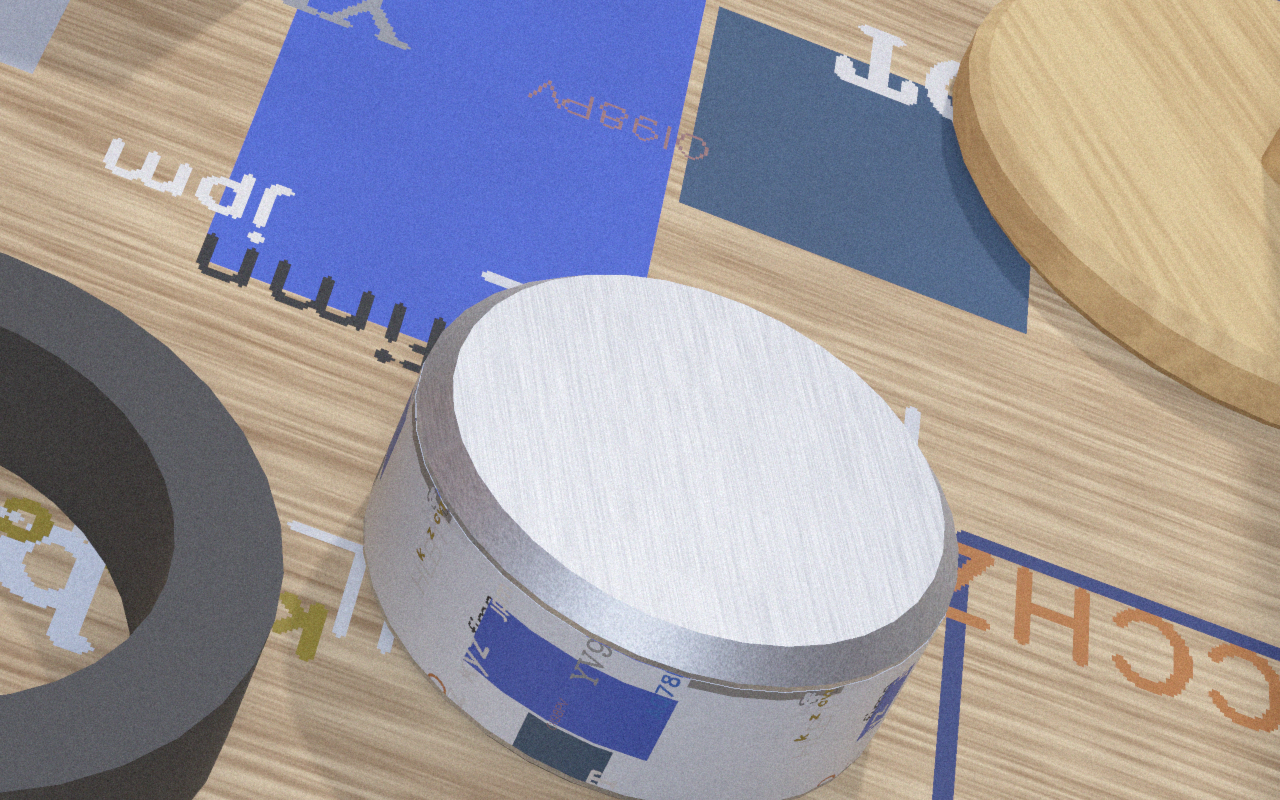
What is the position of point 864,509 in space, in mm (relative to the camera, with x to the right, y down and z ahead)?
(33, 16, 491)

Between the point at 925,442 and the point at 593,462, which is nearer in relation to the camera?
the point at 593,462

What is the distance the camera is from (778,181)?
2.004 feet

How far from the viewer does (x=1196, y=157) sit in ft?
2.107

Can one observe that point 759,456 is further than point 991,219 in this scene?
No

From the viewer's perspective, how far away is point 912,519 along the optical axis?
0.493m

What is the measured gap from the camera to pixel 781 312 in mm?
581

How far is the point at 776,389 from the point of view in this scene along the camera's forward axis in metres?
0.505

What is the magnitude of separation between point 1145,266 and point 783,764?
16.8 centimetres

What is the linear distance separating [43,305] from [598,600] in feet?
0.301

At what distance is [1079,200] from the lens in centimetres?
61.6

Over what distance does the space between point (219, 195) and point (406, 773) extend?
124mm

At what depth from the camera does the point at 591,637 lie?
1.498 ft

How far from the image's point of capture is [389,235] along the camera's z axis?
21.96 inches

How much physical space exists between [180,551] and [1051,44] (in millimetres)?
266

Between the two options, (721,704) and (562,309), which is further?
(562,309)

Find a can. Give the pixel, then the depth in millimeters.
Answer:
(657, 541), 469 millimeters

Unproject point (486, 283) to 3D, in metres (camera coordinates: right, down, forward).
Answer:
(-0.026, -0.020, 0.558)
